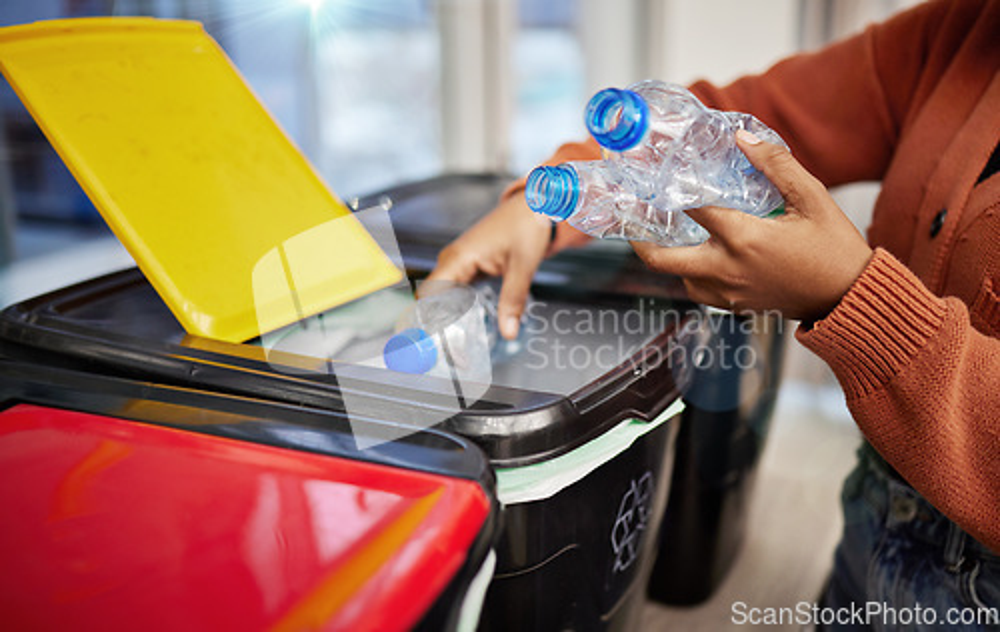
How wide does the knitted cuff at 877,327 measure (mm)? From the image, the width of the knitted cuff at 877,327 is estimated at 83 millimeters.
Let me know the depth of the knitted cuff at 877,327. In mm, please. The distance between the camera and the knitted cuff at 877,327 comes out to 795 millimeters.
How far is the plastic container at 655,169 from me, looking through this camera (mm)? From the viewpoint of this photo, the plastic container at 655,169 is 793 millimeters away.
